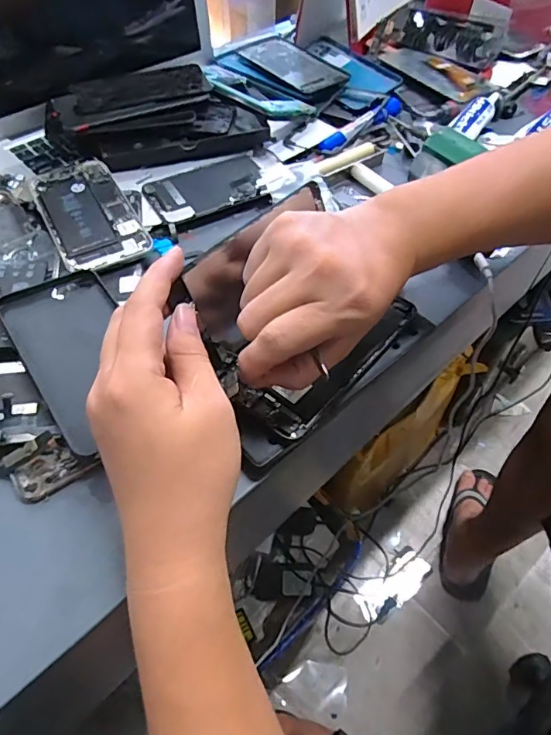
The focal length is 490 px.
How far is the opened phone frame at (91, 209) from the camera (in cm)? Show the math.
Endpoints: (64, 166), (113, 264)
Real size ≈ 10.1 cm
Size in pixels = sqrt((113 - 64)^2 + (264 - 166)^2) = 110 px
Depth = focal length * real size / size in pixels = 490 * 10.1 / 110 = 45.0 cm
